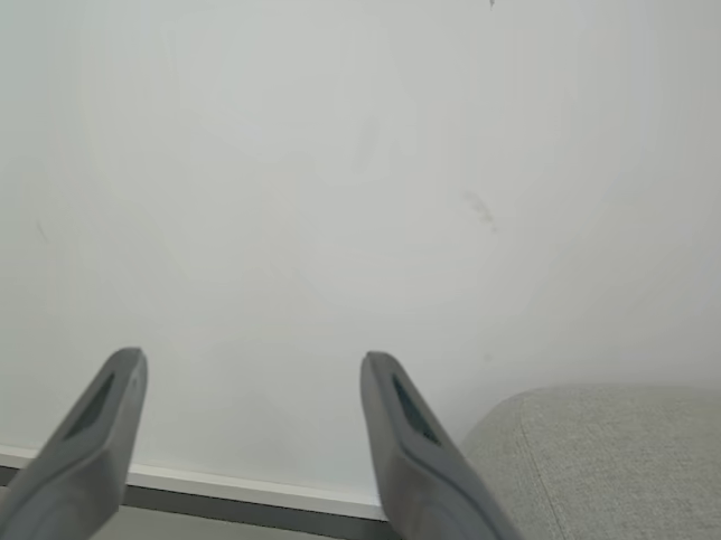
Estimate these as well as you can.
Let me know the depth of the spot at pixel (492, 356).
about 58.0 cm
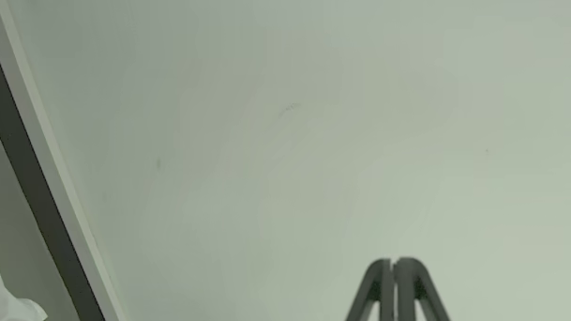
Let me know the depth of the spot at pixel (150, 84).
about 60.5 cm
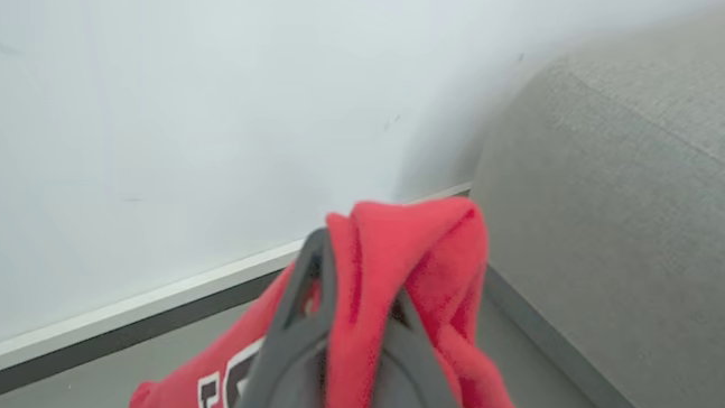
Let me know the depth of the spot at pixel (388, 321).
about 8.2 cm
